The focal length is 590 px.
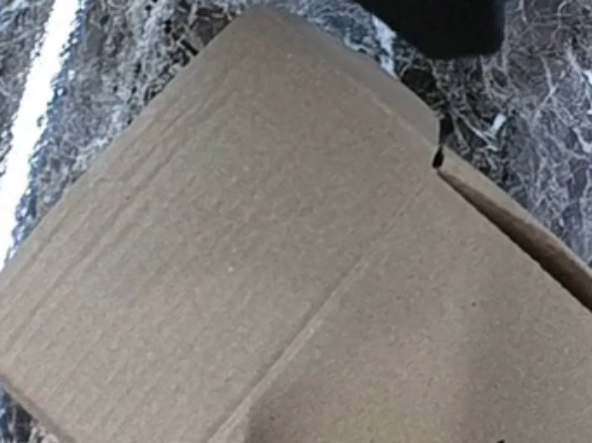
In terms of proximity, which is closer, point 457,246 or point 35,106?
point 457,246

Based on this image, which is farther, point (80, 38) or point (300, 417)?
point (80, 38)

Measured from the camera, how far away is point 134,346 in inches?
4.91

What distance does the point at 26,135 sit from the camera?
188 millimetres

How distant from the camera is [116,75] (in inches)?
7.68

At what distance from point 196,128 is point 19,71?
9.9cm

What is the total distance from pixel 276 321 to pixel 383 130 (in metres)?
0.051

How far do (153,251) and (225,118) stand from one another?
0.034m

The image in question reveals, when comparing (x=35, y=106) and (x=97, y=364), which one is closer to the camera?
(x=97, y=364)

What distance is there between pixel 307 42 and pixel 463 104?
0.094 m

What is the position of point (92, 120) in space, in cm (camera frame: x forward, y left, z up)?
(19.2, 6.9, 3.3)

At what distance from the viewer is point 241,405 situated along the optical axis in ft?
0.414

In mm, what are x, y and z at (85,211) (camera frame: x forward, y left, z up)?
(127, 47, 2)

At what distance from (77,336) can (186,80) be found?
0.063m

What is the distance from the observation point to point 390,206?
0.137 m

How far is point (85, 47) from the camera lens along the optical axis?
19.4 cm

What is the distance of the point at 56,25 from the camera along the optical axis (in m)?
0.194

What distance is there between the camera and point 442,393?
13.2 centimetres

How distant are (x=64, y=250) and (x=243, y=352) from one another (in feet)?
0.148

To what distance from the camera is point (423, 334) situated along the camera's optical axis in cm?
13.4

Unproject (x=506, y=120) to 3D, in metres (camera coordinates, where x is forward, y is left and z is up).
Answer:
(0.214, -0.080, 0.038)
